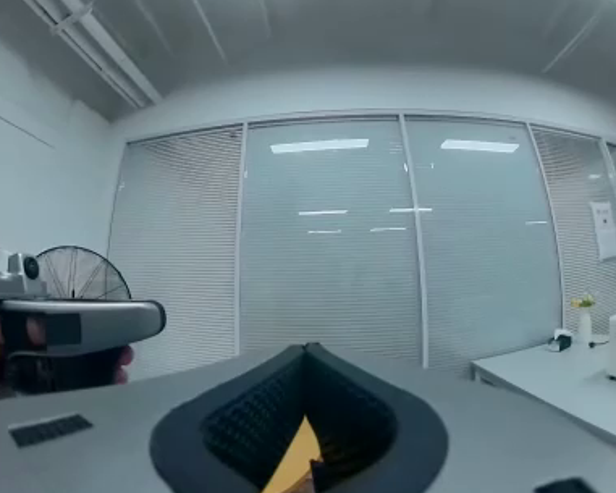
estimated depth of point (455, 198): 1.37 m
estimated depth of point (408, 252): 1.37 m
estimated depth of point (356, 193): 1.43 m
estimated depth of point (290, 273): 1.42 m
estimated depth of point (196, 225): 1.50 m
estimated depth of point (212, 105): 1.59 m
